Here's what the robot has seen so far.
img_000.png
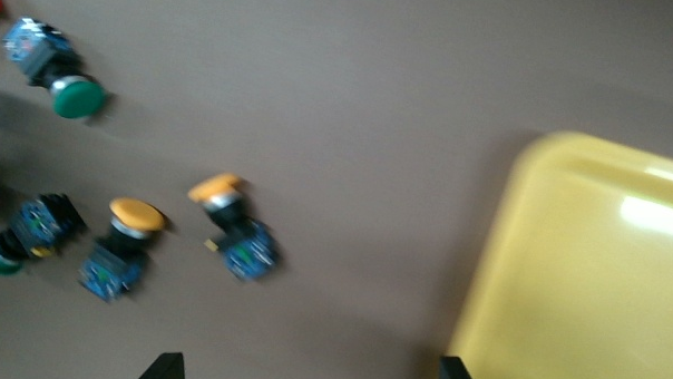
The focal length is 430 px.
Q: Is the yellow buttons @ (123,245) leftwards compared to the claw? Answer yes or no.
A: Yes.
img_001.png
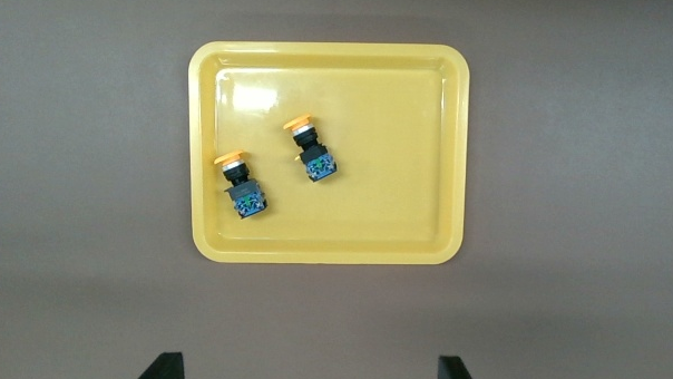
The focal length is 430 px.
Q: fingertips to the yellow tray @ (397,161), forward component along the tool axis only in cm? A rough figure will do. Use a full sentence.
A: Along the tool axis, the yellow tray @ (397,161) sits beyond the tool tip by 40 cm.
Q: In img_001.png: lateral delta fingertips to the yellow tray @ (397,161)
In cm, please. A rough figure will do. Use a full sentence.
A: The horizontal offset in the image from the tool tip to the yellow tray @ (397,161) is 8 cm right.
